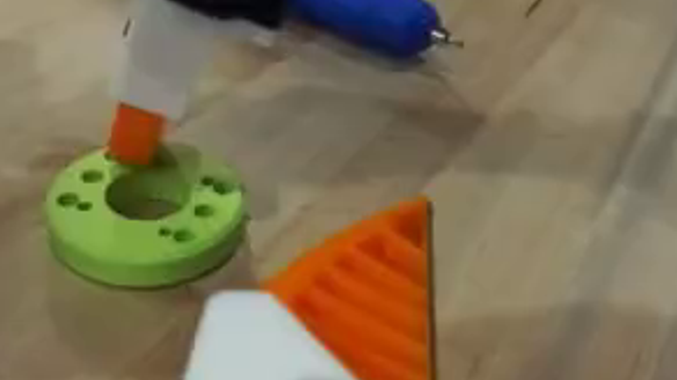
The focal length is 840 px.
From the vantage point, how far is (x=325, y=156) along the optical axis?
0.480 m

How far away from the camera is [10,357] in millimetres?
351

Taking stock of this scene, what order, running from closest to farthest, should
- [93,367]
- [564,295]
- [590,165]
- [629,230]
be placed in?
[93,367], [564,295], [629,230], [590,165]

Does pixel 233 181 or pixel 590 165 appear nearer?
pixel 233 181

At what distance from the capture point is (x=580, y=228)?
0.450 metres

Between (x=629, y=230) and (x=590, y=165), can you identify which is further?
(x=590, y=165)

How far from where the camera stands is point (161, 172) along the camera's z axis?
0.424 metres

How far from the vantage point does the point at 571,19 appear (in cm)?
65.9

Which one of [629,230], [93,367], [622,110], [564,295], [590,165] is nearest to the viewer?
[93,367]

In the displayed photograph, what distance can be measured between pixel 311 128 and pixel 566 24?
0.870 feet

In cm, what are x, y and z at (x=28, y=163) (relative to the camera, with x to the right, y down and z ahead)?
(-15.6, -1.3, 45.1)

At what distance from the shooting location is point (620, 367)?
14.69 inches

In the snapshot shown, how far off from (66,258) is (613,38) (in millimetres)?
444

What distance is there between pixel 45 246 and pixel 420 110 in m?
0.238

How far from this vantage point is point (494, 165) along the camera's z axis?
490 millimetres

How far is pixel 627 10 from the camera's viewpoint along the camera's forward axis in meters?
0.687

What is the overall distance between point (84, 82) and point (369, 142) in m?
0.171

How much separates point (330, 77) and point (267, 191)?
5.03 inches

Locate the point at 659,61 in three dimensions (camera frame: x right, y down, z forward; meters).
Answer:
(0.244, -0.098, 0.620)

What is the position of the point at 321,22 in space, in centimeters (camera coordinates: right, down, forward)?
(-1.1, -11.5, 58.6)

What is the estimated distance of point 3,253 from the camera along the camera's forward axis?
0.397m

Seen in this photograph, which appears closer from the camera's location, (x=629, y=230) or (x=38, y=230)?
(x=38, y=230)

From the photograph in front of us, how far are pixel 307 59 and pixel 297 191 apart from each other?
0.144 m
